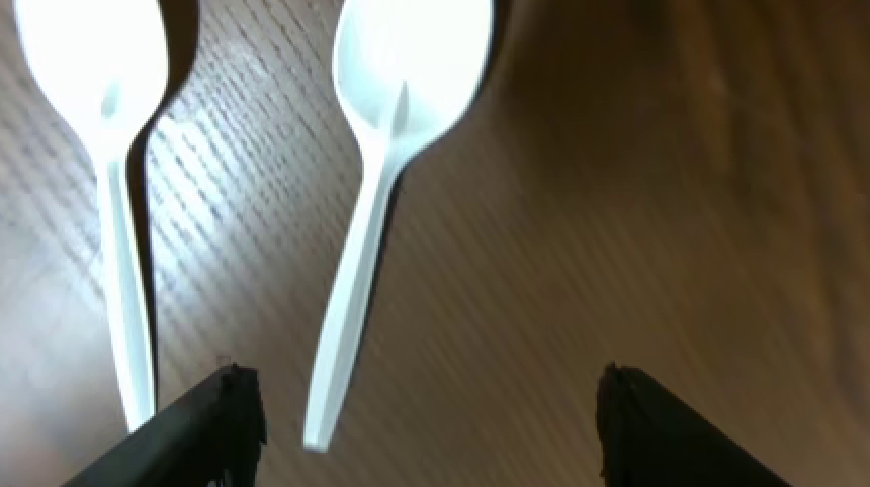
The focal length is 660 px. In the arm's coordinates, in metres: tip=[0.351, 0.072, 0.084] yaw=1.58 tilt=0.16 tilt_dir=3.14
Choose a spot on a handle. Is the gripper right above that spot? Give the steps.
Handle: pixel (351, 289)
Spot straight below the gripper: (419, 193)
Offset right in the image ~ -0.020 m
Offset up in the image ~ -0.030 m
Image right, in the arm's axes = (cos(yaw), sin(yaw)) = (cos(1.58), sin(1.58)) = (-0.009, 1.000)
Image up, in the arm's axes = (-sin(yaw), cos(yaw)) = (-1.000, -0.009)
Move = offset right * image right + offset up * image up = -0.020 * (-0.009, 1.000) + (-0.030) * (-1.000, -0.009) = (0.030, -0.020) m
Goal = tip + move = (0.351, 0.072) + (0.030, -0.020) = (0.381, 0.052) m
Distance to move = sqrt(0.030**2 + (-0.020)**2) = 0.036 m
Lined up (within 0.02 m)? 0.036 >= 0.02, so no
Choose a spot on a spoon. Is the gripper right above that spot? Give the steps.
Spoon: pixel (413, 29)
Spot straight below the gripper: (419, 193)
Offset right in the image ~ -0.002 m
Offset up in the image ~ 0.046 m
Image right, in the arm's axes = (cos(yaw), sin(yaw)) = (cos(1.58), sin(1.58)) = (-0.009, 1.000)
Image up, in the arm's axes = (-sin(yaw), cos(yaw)) = (-1.000, -0.009)
Move = offset right * image right + offset up * image up = -0.002 * (-0.009, 1.000) + 0.046 * (-1.000, -0.009) = (-0.046, -0.002) m
Goal = tip + move = (0.351, 0.072) + (-0.046, -0.002) = (0.305, 0.070) m
Distance to move = sqrt((-0.046)**2 + (-0.002)**2) = 0.046 m
Lined up (within 0.02 m)? 0.046 >= 0.02, so no
